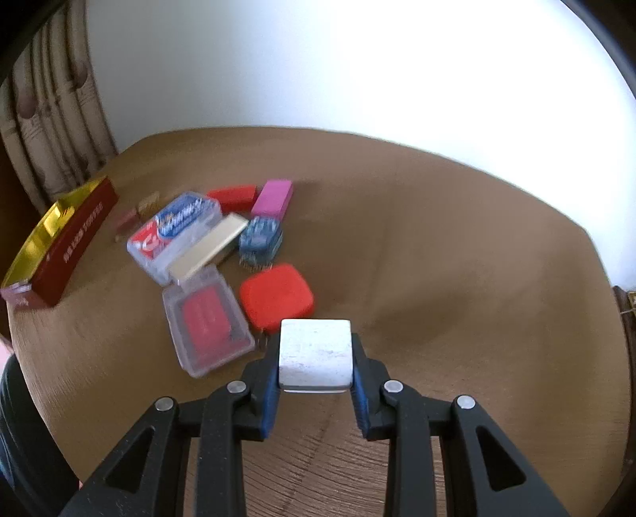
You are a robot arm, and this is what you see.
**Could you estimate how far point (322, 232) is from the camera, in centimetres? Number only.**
24.7

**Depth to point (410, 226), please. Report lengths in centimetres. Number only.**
24.9

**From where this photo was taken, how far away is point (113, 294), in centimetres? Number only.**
20.0

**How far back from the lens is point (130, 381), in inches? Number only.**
5.7

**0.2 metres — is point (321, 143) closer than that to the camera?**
No.

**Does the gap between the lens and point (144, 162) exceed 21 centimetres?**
Yes.

